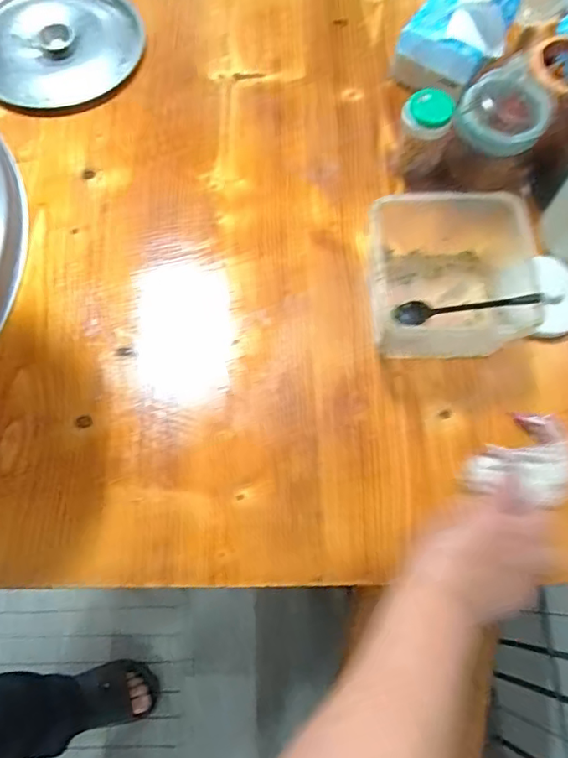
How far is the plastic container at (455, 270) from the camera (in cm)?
51.8
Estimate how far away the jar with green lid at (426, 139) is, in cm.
57.6
